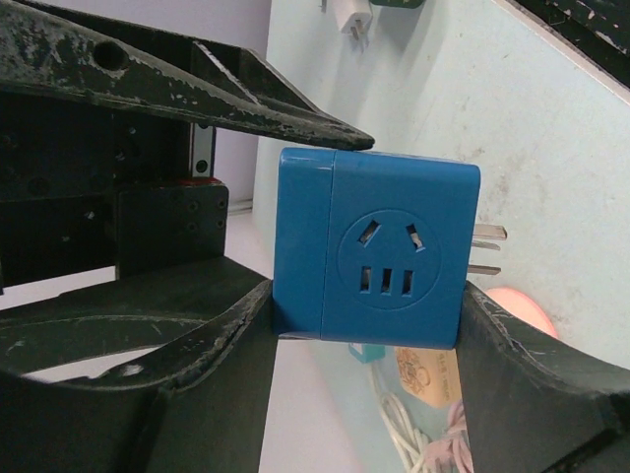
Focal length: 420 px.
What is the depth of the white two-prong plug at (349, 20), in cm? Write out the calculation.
Physical size ≈ 3.8 cm
Endpoints: (337, 20), (371, 20)
Apparent size = 371 - 337 = 34 px
Depth = focal length * physical size / apparent size = 420 * 3.8 / 34 = 46.9 cm
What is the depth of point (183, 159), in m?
0.19
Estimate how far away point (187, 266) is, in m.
0.19
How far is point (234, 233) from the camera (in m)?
1.01
